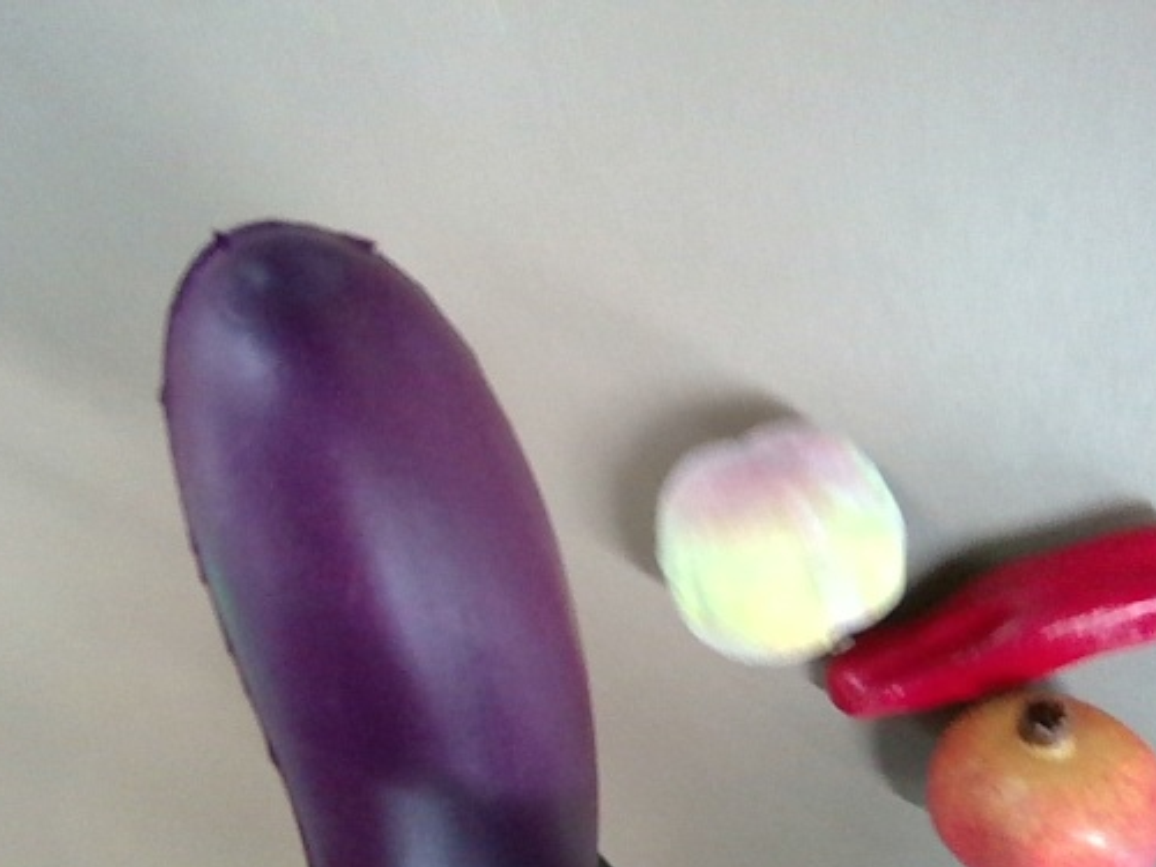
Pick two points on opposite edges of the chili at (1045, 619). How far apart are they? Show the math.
Real size ≈ 4.0 cm
Edges: (1026, 557), (1060, 667)
Apparent size = √((1060 − 1026)² + (667 − 557)²) = 115 px
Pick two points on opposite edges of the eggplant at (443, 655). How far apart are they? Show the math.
Real size ≈ 3.9 cm
Edges: (255, 709), (573, 619)
Apparent size = √((573 − 255)² + (709 − 619)²) = 330 px
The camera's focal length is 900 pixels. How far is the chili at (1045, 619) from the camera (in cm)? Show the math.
Distance = focal length × real size ÷ apparent size = 900 × 4.0 ÷ 115 = 31.3 cm
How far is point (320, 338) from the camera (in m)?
0.084
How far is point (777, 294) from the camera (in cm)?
30.3
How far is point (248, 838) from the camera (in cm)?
43.2
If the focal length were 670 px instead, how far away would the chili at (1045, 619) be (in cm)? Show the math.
Distance = focal length × real size ÷ apparent size = 670 × 4.0 ÷ 115 = 23.3 cm
